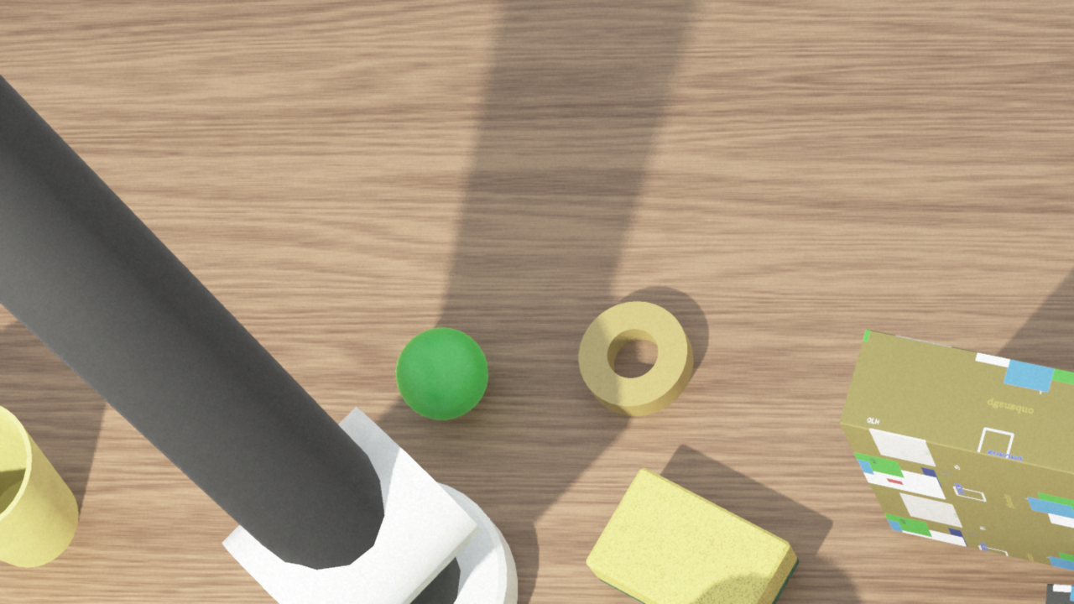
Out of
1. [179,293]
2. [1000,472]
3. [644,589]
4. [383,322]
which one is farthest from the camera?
[383,322]

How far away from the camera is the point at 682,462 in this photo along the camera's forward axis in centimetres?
200.1

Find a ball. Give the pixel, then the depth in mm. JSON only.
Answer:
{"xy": [441, 373], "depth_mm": 2001}

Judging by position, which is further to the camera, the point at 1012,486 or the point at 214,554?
the point at 214,554

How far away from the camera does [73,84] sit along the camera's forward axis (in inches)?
86.66

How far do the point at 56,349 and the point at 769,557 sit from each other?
493 mm

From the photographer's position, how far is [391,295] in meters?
2.089

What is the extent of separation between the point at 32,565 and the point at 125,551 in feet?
0.199

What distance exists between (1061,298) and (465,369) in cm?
36.1

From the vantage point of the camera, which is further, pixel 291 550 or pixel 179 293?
pixel 291 550

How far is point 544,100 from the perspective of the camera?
6.927 ft

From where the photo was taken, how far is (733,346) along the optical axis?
2020 mm

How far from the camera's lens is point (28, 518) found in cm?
200.6

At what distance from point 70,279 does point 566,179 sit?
56.8cm

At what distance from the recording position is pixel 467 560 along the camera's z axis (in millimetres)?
1975

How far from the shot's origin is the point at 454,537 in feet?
6.142

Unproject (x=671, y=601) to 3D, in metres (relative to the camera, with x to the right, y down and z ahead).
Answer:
(0.079, 0.175, 1.934)

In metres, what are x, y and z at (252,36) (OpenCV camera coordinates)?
(-0.187, -0.175, 2.181)
